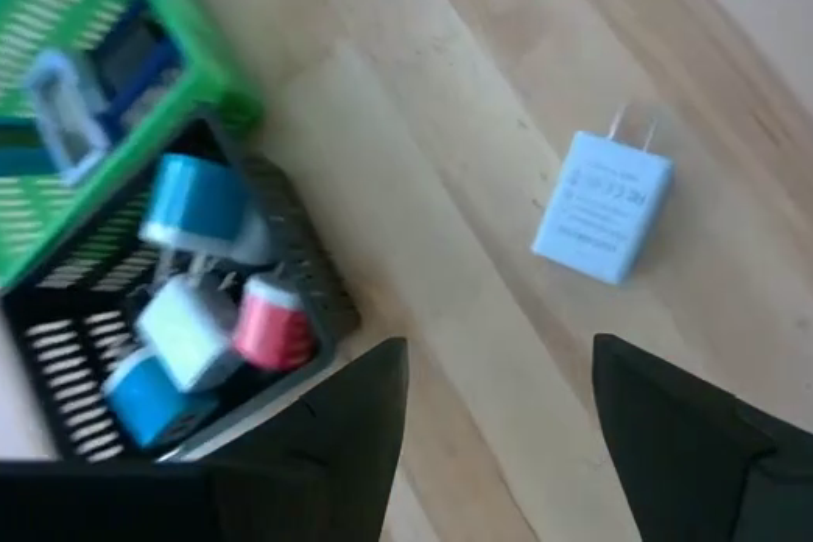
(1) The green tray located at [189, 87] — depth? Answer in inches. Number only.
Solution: 8
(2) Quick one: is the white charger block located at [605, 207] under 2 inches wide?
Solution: yep
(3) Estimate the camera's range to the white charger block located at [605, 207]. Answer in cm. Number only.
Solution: 17
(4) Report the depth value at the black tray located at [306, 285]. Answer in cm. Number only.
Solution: 18
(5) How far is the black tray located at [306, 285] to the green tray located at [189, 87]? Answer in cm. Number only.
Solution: 9
